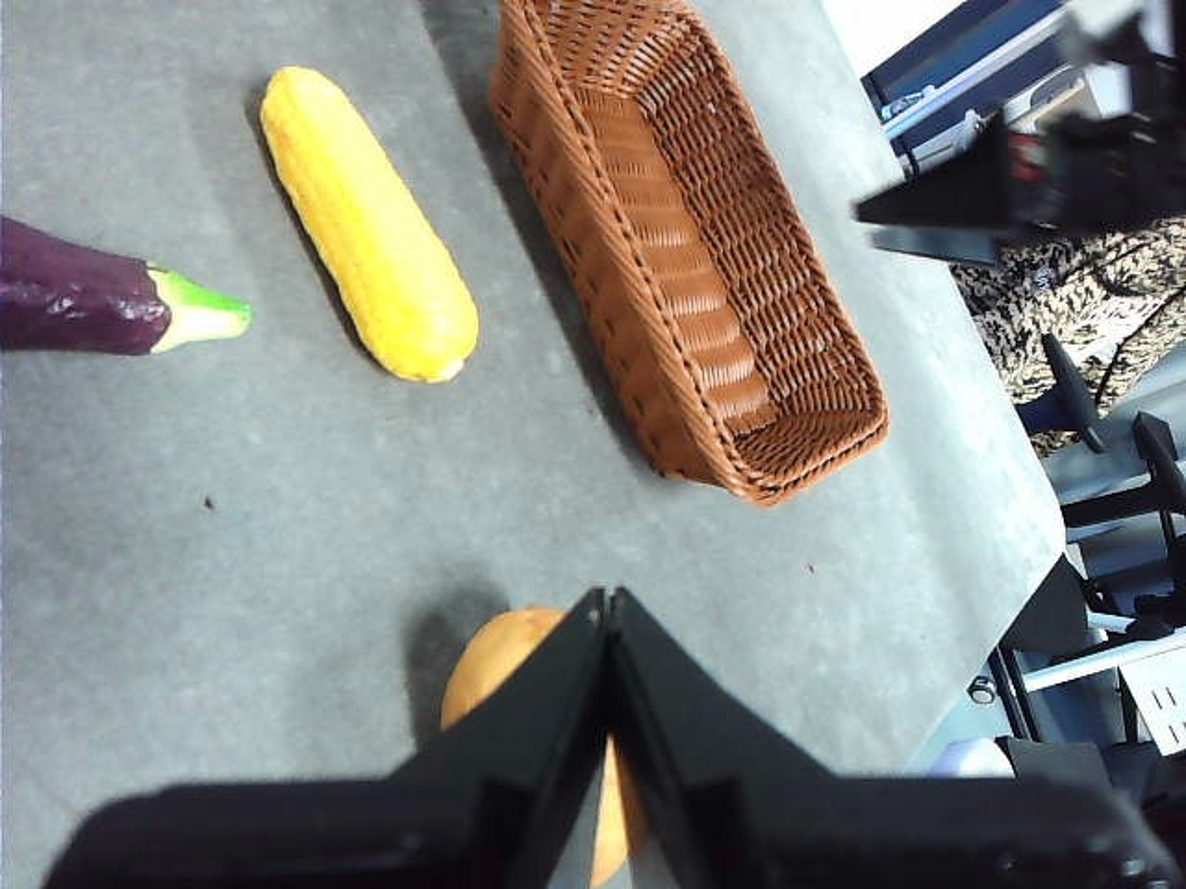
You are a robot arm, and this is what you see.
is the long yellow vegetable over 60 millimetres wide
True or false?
False
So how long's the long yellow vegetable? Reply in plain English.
138 millimetres end to end.
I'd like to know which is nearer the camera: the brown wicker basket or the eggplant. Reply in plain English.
The eggplant, it seems.
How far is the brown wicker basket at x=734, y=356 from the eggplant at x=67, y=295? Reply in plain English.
357 millimetres or so.
